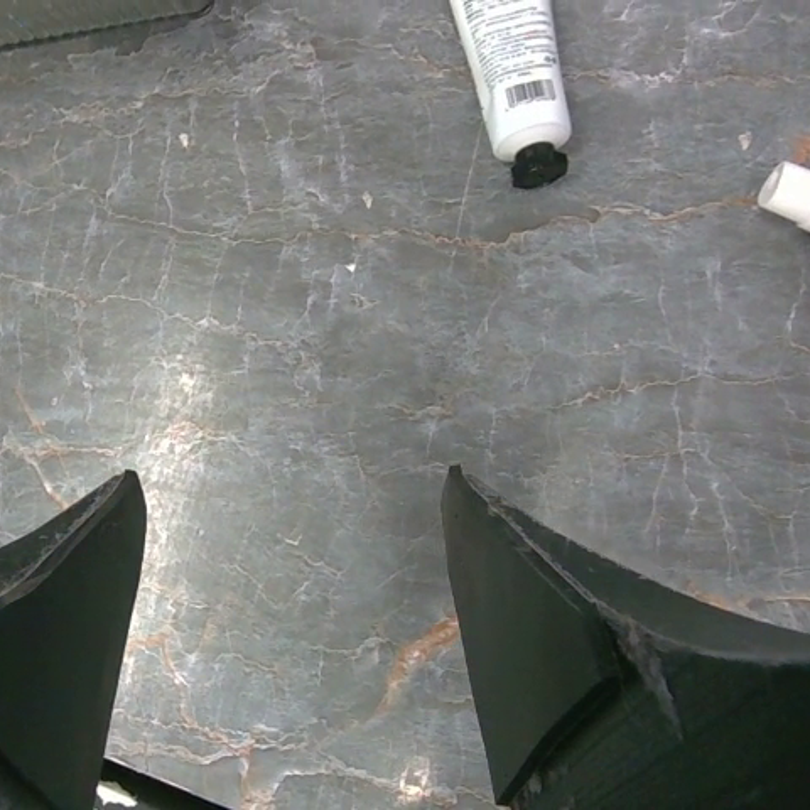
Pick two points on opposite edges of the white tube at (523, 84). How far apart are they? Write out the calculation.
Actual size ≈ 2.5 cm
Edge pixels: (479, 98), (560, 74)
Size in pixels = √((560 - 479)² + (98 - 74)²) = 84 px
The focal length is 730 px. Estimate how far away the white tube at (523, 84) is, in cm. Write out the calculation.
Depth = focal length · actual size / size in pixels = 730 · 2.5 / 84 = 21.7 cm
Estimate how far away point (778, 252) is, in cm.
23.0
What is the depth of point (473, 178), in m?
0.25
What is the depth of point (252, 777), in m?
0.25
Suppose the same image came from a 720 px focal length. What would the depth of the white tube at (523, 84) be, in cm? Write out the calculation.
Depth = focal length · actual size / size in pixels = 720 · 2.5 / 84 = 21.4 cm
